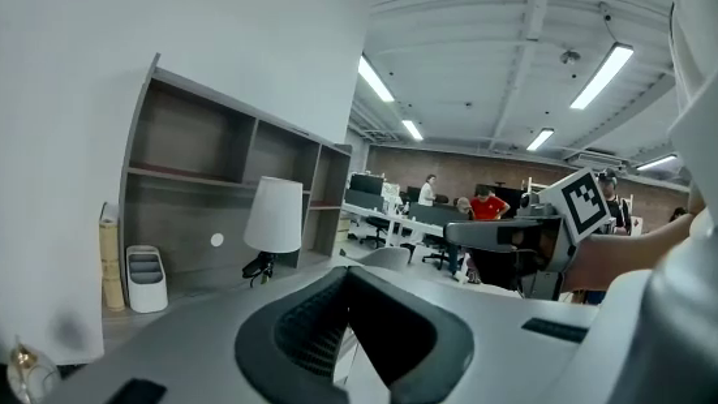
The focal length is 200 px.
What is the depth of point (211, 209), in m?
0.619
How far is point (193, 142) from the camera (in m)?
0.539
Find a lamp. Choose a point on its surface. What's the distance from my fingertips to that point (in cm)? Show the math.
Where the fingertips would meet: pixel (356, 265), depth ≈ 11.0 cm
Lamp: pixel (272, 219), depth ≈ 48.0 cm
Forward = object depth - fingertip depth = 48.0 - 11.0 = 37.0 cm
Right of the fingertips ≈ -18.6 cm
Down from the fingertips ≈ 6.1 cm
Distance = sqrt(forward^2 + right^2 + down^2) = sqrt(37.0^2 + (-18.6)^2 + 6.1^2) = 41.9 cm
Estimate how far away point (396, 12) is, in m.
1.703
